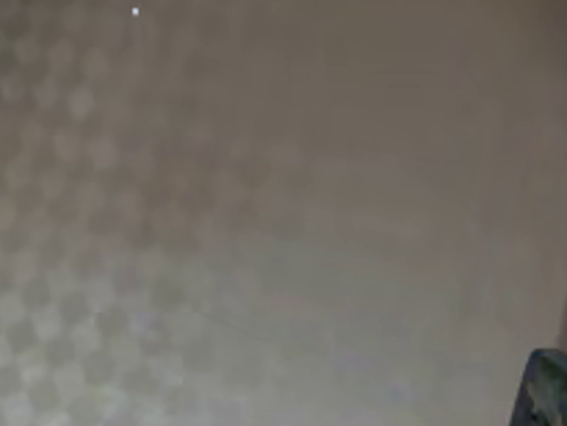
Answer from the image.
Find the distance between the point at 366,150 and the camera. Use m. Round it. 0.33 m
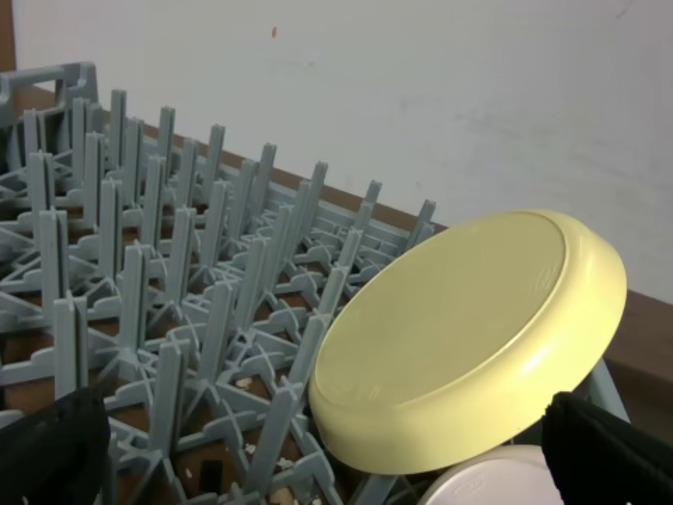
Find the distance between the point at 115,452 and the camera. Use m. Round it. 0.23 m
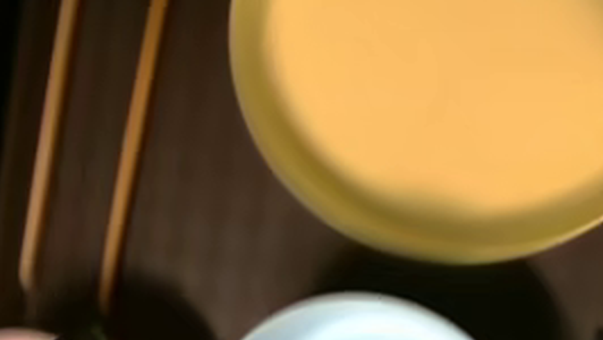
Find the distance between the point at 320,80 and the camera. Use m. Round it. 0.30 m
